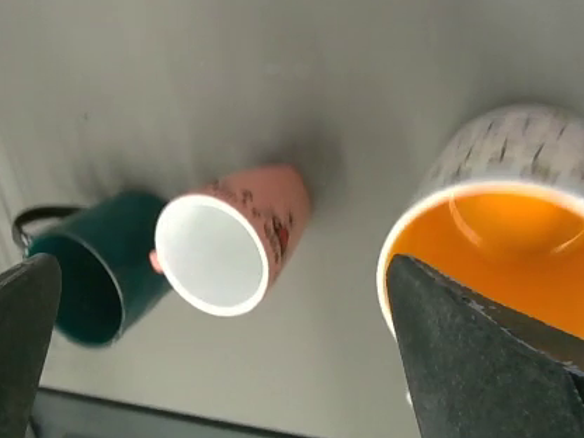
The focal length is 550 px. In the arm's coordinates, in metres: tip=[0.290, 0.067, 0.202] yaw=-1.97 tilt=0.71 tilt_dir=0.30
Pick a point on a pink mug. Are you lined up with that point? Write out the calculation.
Pink mug: at (228, 235)
Spot straight below the gripper: (391, 126)
Gap right in the image: about -0.060 m
Gap up in the image: about -0.049 m
Image right, in the arm's axes = (cos(yaw), sin(yaw)) = (cos(-1.97), sin(-1.97)) = (-0.389, -0.921)
Image up, in the arm's axes = (-sin(yaw), cos(yaw)) = (0.921, -0.389)
Move = gap right * image right + gap up * image up = -0.060 * (-0.389, -0.921) + (-0.049) * (0.921, -0.389) = (-0.022, 0.074) m
New position = tip + move = (0.290, 0.067) + (-0.022, 0.074) = (0.268, 0.141) m
Distance to move = sqrt((-0.022)^2 + 0.074^2) = 0.077 m
Lined up (within 0.02 m)? 0.077 >= 0.02, so no
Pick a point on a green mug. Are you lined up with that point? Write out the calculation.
Green mug: at (103, 242)
Spot straight below the gripper: (391, 126)
Gap right in the image: about -0.154 m
Gap up in the image: about -0.079 m
Image right, in the arm's axes = (cos(yaw), sin(yaw)) = (cos(-1.97), sin(-1.97)) = (-0.389, -0.921)
Image up, in the arm's axes = (-sin(yaw), cos(yaw)) = (0.921, -0.389)
Move = gap right * image right + gap up * image up = -0.154 * (-0.389, -0.921) + (-0.079) * (0.921, -0.389) = (-0.013, 0.173) m
New position = tip + move = (0.290, 0.067) + (-0.013, 0.173) = (0.277, 0.240) m
Distance to move = sqrt((-0.013)^2 + 0.173^2) = 0.173 m
Lined up (within 0.02 m)? 0.173 >= 0.02, so no
